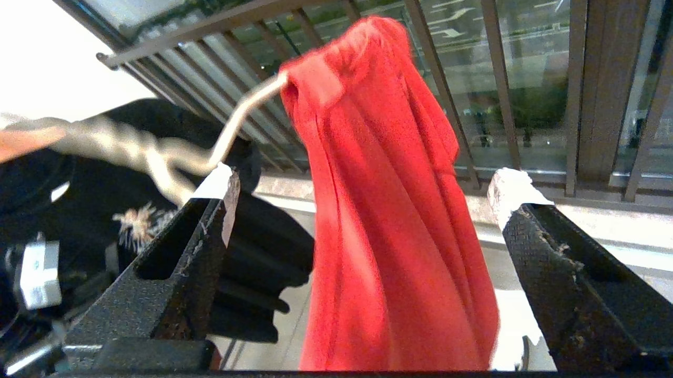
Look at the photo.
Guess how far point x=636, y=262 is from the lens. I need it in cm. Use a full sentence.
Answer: The depth of point x=636, y=262 is 95.8 centimeters.
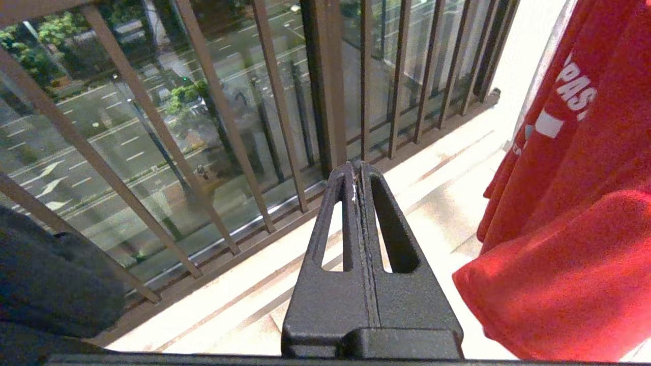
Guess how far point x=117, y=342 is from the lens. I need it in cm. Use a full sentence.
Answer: The depth of point x=117, y=342 is 91.5 centimeters.
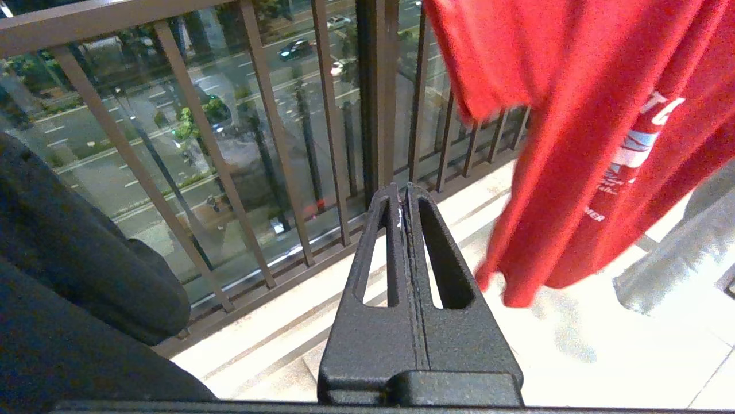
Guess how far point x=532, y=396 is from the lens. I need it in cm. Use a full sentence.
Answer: The depth of point x=532, y=396 is 100.8 centimeters.
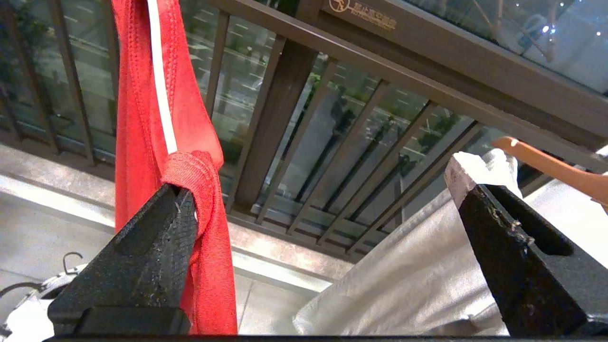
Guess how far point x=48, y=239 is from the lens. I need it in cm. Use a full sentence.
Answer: The depth of point x=48, y=239 is 113.2 centimeters.
